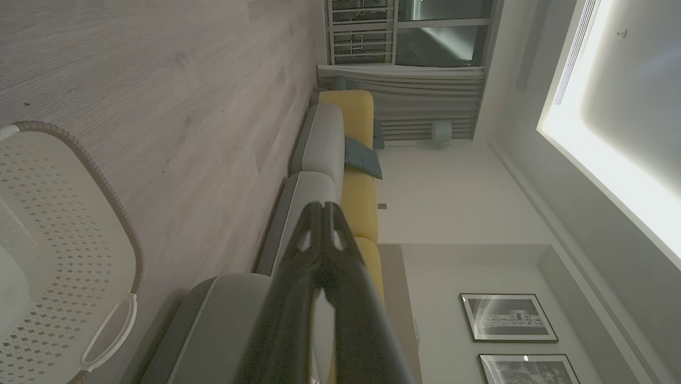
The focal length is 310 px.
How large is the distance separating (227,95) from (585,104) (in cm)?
371.5

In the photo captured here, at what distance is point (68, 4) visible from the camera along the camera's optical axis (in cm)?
47.9

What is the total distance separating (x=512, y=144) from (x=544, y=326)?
2.358 meters

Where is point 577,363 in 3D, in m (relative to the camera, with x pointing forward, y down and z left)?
(2.391, 1.324, -1.824)

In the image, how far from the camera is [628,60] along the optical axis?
269.1 centimetres

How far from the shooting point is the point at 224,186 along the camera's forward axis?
1150 mm

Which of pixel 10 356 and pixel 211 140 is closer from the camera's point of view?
pixel 10 356

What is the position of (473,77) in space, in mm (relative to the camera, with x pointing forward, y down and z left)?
(4000, -1519, -1750)

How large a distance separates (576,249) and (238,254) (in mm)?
3075

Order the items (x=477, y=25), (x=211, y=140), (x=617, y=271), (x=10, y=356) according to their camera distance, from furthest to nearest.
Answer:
(x=477, y=25)
(x=617, y=271)
(x=211, y=140)
(x=10, y=356)

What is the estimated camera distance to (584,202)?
2987mm

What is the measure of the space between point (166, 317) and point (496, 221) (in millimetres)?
3127

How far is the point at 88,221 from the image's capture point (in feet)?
1.434

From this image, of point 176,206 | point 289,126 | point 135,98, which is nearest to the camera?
point 135,98

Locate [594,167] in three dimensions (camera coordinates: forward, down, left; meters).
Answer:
(2.912, -0.232, -2.424)

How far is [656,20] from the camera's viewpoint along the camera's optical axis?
2.402 metres

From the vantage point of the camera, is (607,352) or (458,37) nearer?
(607,352)

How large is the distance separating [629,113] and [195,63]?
359.9cm

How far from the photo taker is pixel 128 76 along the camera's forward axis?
0.635 m

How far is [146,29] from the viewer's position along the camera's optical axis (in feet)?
2.248

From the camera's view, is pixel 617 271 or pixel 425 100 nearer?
pixel 617 271

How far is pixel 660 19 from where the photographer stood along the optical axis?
237.8cm

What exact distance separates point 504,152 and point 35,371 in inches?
186.36
